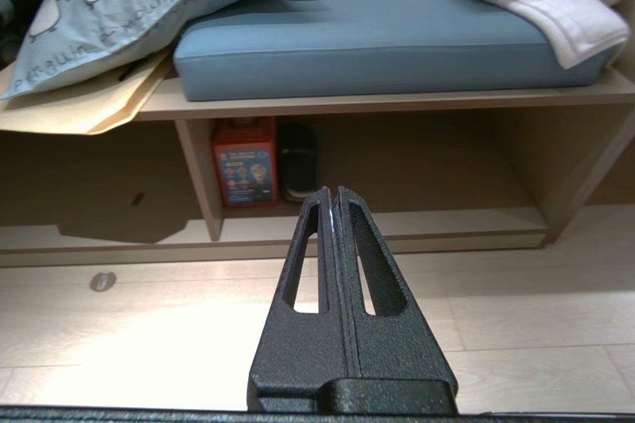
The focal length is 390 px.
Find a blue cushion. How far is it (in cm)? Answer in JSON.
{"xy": [276, 47], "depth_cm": 59.8}
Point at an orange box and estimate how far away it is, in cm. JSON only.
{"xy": [244, 141], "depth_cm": 83.0}
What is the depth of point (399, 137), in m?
1.12
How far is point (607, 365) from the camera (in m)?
0.75
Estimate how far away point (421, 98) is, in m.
0.64
